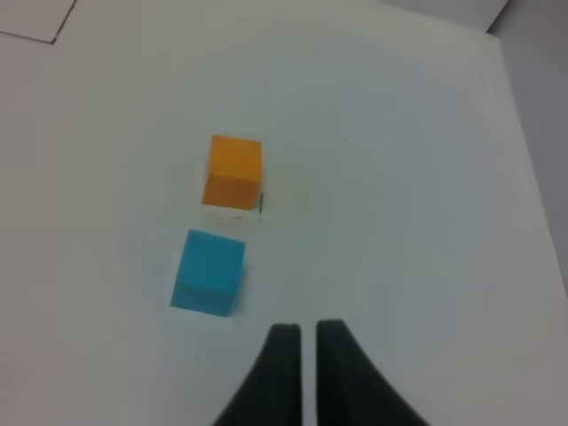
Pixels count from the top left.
**Question:** How far is the orange cube at <233, 169> from the end effector fingertips? Measure in meters.
**Answer:** 0.297 m in a straight line.

